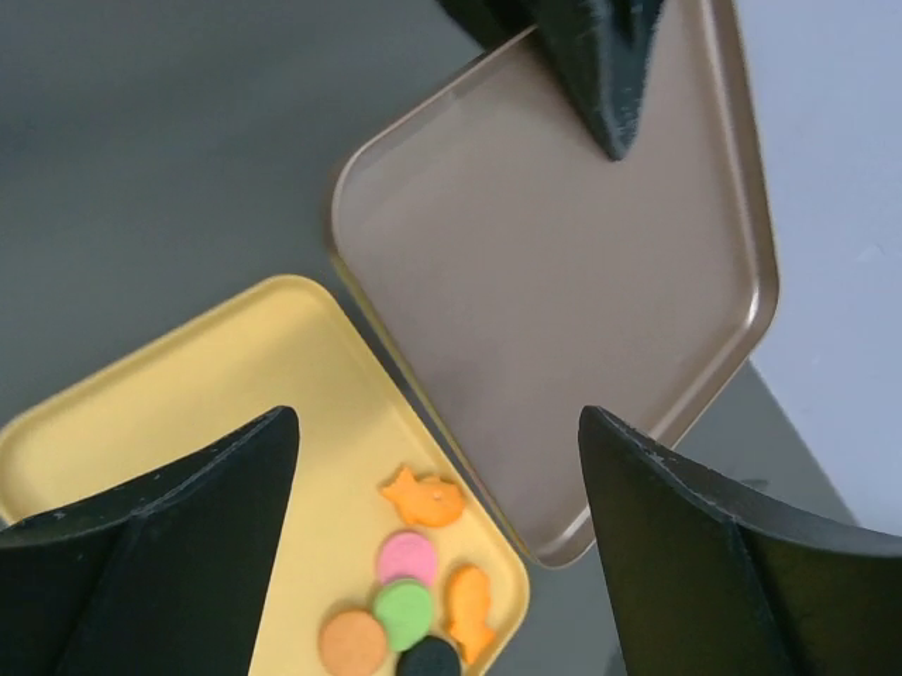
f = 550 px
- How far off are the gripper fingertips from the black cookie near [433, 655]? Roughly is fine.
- Looks like 28 cm.
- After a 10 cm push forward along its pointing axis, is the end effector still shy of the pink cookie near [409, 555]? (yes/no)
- No
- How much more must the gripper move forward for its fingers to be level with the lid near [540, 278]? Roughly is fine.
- 7 cm more.
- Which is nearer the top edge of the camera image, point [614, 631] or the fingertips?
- The fingertips are nearer the top of the camera image than point [614, 631].
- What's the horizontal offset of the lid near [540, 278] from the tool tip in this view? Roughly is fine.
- 4 cm right, roughly.
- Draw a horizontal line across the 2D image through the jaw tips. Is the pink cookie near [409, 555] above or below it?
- In the 2D image, the pink cookie near [409, 555] is below the jaw tips.
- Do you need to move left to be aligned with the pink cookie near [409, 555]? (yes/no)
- Yes
